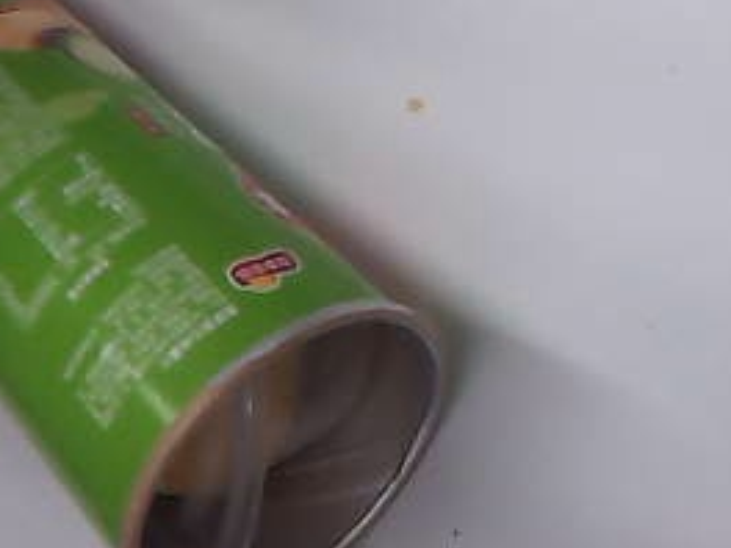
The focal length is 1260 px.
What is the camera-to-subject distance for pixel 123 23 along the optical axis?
0.341 m

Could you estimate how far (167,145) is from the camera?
0.245 metres

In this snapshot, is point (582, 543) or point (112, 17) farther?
point (112, 17)

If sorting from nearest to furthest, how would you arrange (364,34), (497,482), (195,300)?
1. (195,300)
2. (497,482)
3. (364,34)

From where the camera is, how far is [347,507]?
255 millimetres

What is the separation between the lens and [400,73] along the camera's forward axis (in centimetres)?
28.4

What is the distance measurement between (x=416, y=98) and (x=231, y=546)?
0.107 meters

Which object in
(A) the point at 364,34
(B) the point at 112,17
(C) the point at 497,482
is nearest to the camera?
(C) the point at 497,482

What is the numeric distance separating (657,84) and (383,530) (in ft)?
0.347

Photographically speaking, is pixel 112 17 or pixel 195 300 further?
pixel 112 17

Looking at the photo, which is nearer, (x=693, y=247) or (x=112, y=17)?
(x=693, y=247)

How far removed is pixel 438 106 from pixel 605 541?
99 millimetres

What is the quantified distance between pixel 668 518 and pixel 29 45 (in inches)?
6.25

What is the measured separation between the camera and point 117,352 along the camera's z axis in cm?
21.3

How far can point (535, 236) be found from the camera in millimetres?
255

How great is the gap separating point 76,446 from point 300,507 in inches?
2.12

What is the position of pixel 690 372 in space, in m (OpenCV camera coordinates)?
(0.060, 0.018, 0.232)

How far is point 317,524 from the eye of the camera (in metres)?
0.253

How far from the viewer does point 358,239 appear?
281 millimetres

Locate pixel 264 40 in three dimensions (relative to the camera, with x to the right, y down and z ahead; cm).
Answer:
(-2.5, -5.8, 31.0)

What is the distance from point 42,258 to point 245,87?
0.098 metres

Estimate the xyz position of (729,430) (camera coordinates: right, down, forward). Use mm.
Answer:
(65, 28, 225)

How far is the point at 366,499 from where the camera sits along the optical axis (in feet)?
0.838
